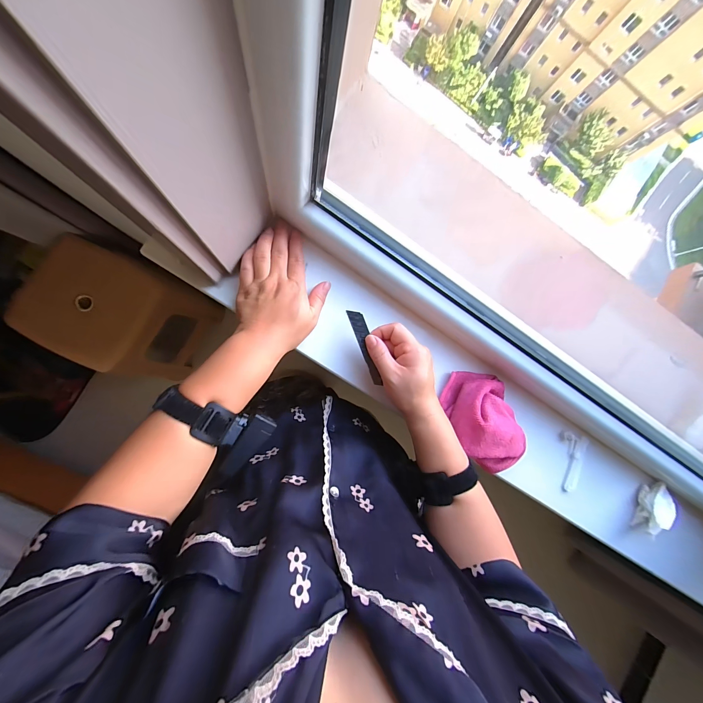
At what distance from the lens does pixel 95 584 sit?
19.3 cm

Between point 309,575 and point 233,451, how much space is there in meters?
0.158

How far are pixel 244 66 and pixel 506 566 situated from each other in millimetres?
458

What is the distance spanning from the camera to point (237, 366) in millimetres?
310

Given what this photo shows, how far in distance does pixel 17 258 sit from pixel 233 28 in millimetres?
1468

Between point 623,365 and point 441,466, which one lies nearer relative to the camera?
point 441,466

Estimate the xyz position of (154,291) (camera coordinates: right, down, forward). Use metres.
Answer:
(-0.513, -0.157, 0.789)

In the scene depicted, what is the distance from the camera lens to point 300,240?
0.383m

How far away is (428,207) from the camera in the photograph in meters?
0.417

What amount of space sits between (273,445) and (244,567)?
164mm

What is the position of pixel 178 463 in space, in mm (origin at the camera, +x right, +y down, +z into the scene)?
(-155, 101, 273)

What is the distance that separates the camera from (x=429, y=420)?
0.347 metres

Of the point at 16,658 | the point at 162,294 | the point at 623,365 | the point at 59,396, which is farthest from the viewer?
the point at 59,396

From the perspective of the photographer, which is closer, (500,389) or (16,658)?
(16,658)

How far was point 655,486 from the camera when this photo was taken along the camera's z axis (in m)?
0.470

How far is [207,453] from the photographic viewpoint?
0.970ft

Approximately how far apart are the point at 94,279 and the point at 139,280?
10.6 centimetres

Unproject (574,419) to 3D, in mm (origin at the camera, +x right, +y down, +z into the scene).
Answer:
(315, 96, 429)

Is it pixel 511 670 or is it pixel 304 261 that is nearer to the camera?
pixel 511 670

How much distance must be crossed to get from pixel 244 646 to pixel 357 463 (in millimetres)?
199

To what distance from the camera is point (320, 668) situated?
0.532ft

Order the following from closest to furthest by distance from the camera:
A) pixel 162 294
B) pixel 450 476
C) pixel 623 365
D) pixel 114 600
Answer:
pixel 114 600, pixel 450 476, pixel 623 365, pixel 162 294

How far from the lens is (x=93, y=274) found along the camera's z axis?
0.770 meters
